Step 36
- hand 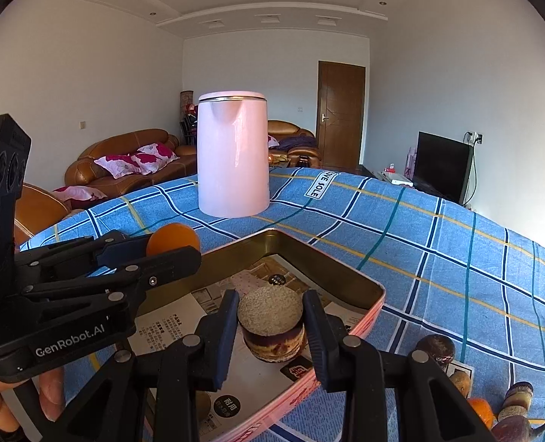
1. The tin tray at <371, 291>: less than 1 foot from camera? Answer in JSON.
{"estimate": true}
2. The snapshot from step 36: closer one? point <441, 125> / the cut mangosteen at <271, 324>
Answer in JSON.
{"estimate": "cut mangosteen at <271, 324>"}
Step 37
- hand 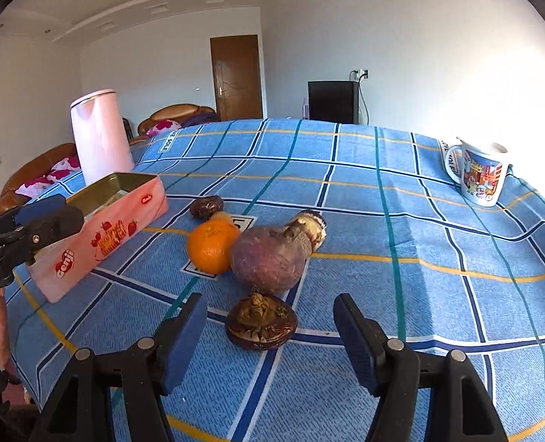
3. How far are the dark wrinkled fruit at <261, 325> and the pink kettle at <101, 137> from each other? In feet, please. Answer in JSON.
{"estimate_ft": 1.7}
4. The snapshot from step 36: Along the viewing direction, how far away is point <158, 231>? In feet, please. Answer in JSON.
{"estimate_ft": 0.5}
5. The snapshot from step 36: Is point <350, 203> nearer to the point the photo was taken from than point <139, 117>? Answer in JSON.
{"estimate": true}
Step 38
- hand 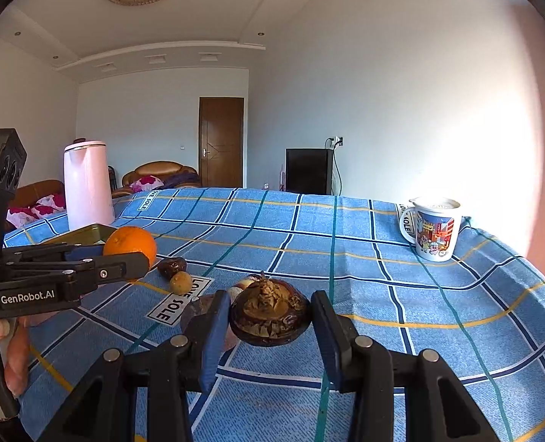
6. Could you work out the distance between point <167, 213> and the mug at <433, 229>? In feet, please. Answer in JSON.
{"estimate_ft": 1.8}
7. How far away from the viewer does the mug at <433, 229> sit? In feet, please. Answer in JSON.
{"estimate_ft": 1.0}
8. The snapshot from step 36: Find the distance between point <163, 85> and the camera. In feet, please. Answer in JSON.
{"estimate_ft": 10.7}
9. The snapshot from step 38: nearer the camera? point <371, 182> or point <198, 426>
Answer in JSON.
{"estimate": "point <198, 426>"}
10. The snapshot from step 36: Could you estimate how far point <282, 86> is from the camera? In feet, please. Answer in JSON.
{"estimate_ft": 12.2}
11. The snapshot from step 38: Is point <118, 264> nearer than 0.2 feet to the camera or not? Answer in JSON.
{"estimate": false}
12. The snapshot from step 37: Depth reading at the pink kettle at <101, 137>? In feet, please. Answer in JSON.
{"estimate_ft": 1.3}
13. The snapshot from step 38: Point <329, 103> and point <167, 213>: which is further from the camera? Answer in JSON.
{"estimate": "point <329, 103>"}
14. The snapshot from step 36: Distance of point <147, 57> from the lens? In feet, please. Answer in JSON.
{"estimate_ft": 8.8}
